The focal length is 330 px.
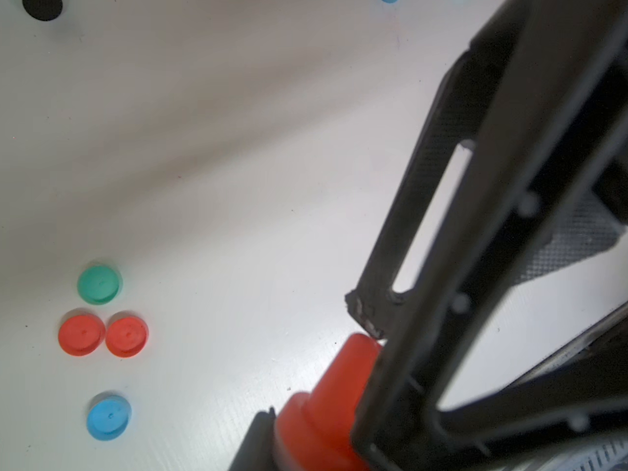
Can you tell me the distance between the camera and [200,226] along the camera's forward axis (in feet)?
0.830

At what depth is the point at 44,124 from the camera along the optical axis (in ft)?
0.769

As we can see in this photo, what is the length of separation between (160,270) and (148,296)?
2.0cm

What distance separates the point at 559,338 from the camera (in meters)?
0.322

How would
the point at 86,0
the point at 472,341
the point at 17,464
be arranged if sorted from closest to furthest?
the point at 472,341, the point at 17,464, the point at 86,0

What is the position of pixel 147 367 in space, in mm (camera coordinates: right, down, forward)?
(-122, 91, 240)

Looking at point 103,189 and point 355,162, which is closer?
point 103,189

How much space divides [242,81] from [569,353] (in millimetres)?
394

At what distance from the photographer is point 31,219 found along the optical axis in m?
0.229

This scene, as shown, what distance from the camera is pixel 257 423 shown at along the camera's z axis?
3.39 inches

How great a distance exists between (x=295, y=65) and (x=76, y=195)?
0.624ft

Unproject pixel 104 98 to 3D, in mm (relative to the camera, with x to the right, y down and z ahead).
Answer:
(-152, -93, 244)

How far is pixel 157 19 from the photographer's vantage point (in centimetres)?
25.5

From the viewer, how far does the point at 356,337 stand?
9.5 cm

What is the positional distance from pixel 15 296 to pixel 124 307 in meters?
0.067

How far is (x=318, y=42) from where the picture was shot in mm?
282

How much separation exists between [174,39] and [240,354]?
0.233 m

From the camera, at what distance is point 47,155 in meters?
0.234

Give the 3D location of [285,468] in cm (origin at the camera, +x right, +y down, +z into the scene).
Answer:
(-0.7, 5.2, 7.6)

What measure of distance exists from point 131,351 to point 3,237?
110mm

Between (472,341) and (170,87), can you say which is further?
(170,87)

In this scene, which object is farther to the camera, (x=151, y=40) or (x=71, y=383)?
(x=151, y=40)

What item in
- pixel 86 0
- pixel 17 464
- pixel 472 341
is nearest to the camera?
pixel 472 341
